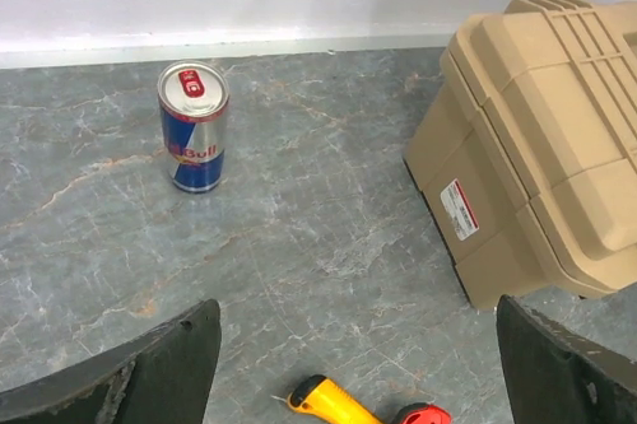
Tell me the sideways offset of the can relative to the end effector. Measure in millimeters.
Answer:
126 to the left
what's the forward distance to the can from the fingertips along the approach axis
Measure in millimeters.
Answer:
253
